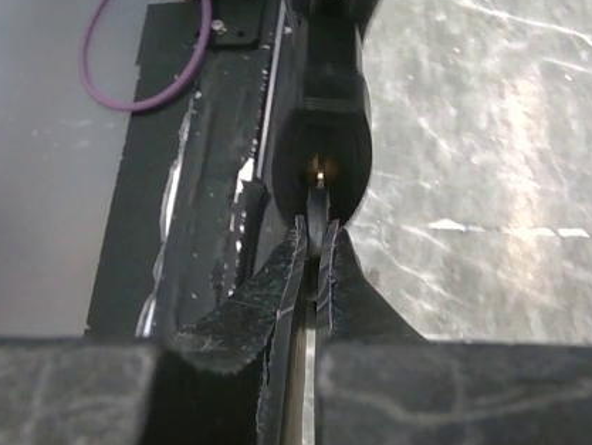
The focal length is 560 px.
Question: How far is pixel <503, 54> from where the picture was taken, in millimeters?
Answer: Around 430 mm.

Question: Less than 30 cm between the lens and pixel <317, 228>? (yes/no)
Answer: Yes.

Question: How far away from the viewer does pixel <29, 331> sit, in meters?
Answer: Around 0.464 m.

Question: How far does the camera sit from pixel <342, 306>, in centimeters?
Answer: Around 9.3 cm.

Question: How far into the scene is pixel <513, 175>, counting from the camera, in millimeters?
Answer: Around 405 mm.

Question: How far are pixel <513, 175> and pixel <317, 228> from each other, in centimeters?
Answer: Around 30.8 cm.

